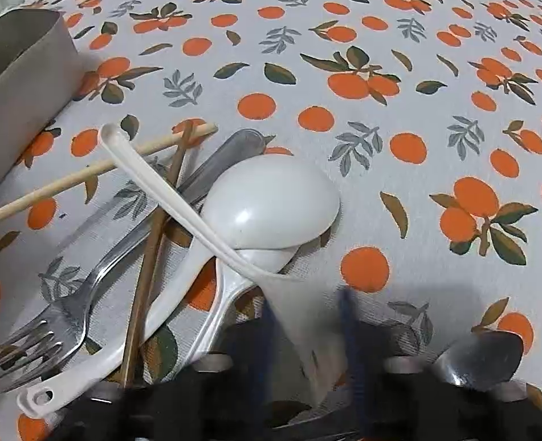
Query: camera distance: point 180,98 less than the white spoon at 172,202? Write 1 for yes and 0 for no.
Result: 0
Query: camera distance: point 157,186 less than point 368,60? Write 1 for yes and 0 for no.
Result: 1
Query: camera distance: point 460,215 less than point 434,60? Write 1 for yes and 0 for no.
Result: 1
